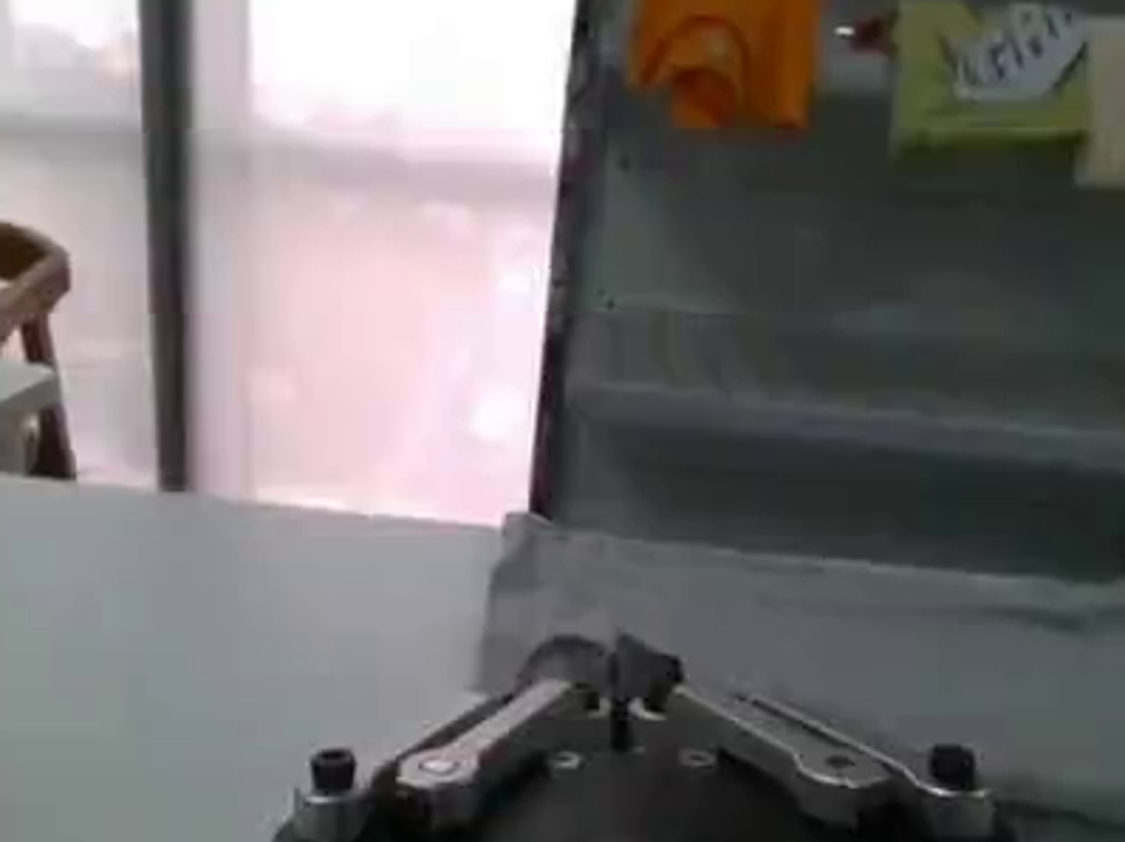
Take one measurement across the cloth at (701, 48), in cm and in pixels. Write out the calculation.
True size ≈ 17.8 cm
Edge pixels: (631, 48), (815, 48)
Size in the image = 815 - 631 = 184 px
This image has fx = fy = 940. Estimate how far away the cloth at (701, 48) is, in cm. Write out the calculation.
Depth = focal length * true size / size in the image = 940 * 17.8 / 184 = 90.9 cm
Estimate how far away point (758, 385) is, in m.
1.060
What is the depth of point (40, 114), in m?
1.566
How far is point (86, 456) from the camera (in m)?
1.757
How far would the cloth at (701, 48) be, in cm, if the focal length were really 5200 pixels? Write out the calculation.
Depth = focal length * true size / size in the image = 5200 * 17.8 / 184 = 503.0 cm
